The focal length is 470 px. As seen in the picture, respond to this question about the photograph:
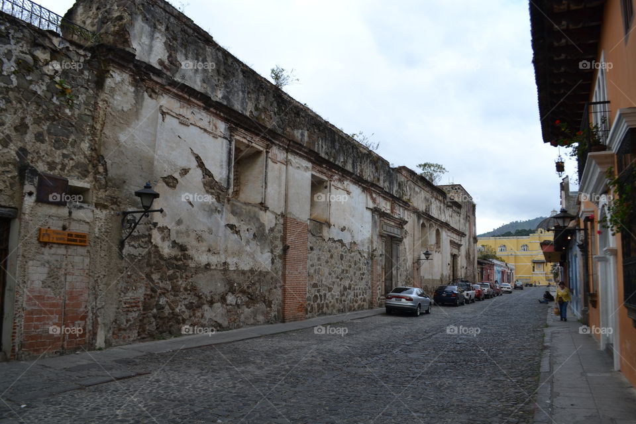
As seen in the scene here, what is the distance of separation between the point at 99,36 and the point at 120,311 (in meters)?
5.94

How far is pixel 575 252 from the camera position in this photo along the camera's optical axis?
19203 millimetres

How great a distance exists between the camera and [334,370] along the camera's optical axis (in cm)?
820

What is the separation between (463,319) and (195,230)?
38.9 ft

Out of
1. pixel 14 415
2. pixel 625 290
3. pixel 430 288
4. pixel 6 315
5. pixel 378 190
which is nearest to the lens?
pixel 14 415

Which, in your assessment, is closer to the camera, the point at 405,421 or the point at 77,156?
the point at 405,421

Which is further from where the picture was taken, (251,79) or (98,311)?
(251,79)

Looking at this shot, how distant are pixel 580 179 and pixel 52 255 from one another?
1032 centimetres

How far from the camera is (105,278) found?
9750mm

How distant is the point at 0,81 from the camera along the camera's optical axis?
26.9ft

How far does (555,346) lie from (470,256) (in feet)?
129

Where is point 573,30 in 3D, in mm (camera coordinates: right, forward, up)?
(4800, 8898, 3406)

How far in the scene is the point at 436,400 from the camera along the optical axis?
6.32 meters

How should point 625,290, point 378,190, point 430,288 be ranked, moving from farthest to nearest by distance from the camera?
point 430,288
point 378,190
point 625,290

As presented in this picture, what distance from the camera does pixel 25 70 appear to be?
8578 millimetres

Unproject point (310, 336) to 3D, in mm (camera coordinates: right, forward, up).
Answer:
(-208, 12906, -3404)

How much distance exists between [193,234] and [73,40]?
5062mm

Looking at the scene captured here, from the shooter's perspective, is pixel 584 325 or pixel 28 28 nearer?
pixel 28 28

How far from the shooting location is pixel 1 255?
8281 millimetres

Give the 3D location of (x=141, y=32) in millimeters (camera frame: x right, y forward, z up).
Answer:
(-4099, 10992, 4176)

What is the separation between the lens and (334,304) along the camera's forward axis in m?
19.2

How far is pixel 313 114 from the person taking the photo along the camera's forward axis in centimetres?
1844

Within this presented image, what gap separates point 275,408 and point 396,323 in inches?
459
